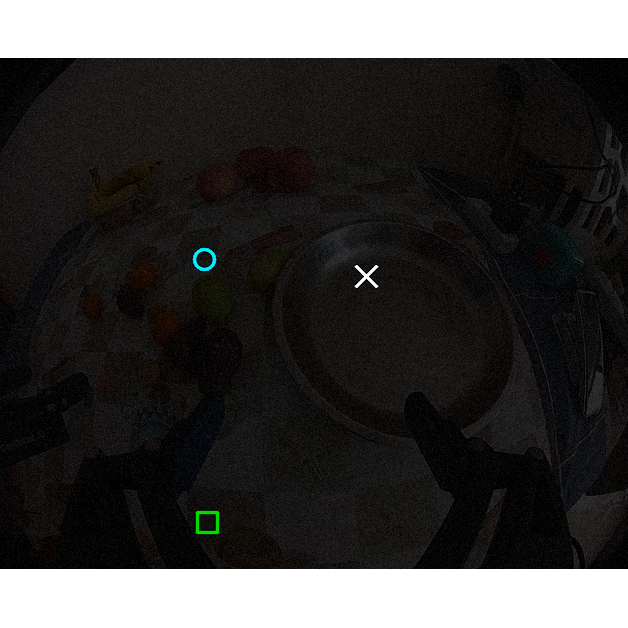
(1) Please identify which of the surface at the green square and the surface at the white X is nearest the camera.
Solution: The surface at the green square is nearer.
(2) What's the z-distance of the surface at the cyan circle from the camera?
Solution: It's 26.7 cm away.
